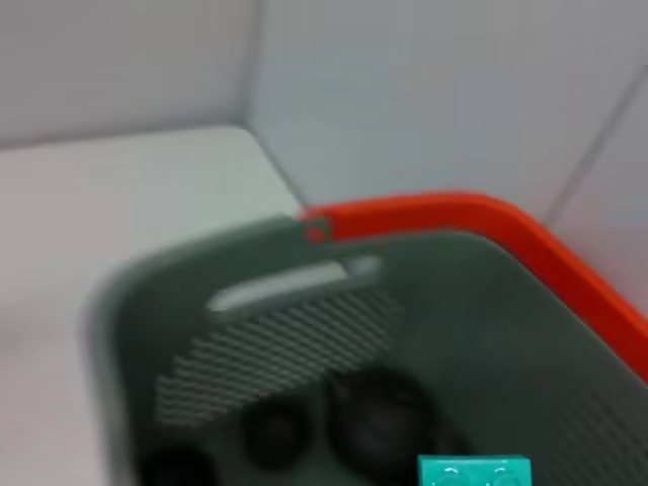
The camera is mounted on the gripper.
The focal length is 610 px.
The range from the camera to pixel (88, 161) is 61.6 cm.
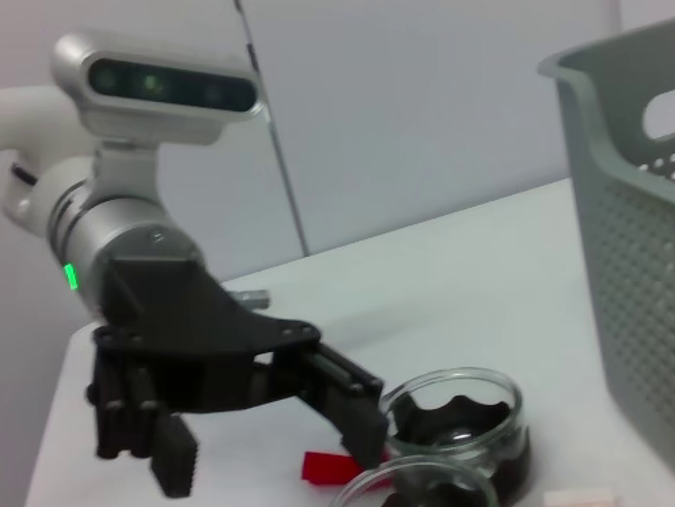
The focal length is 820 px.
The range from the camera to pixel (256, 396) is 33.8 cm.
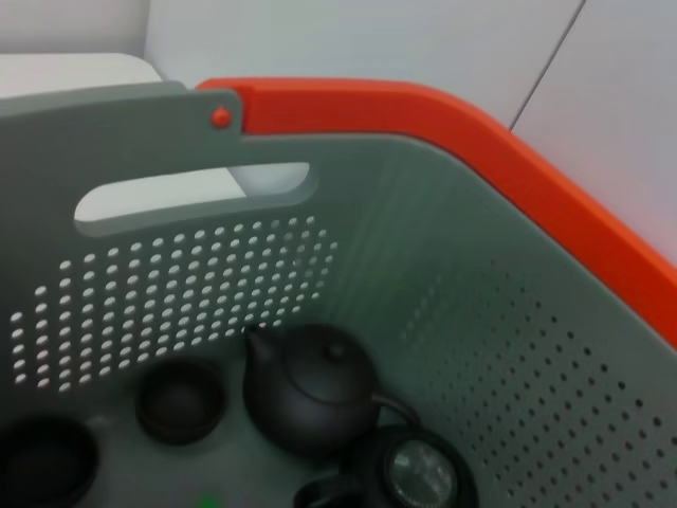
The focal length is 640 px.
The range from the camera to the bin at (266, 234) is 32.8 cm.
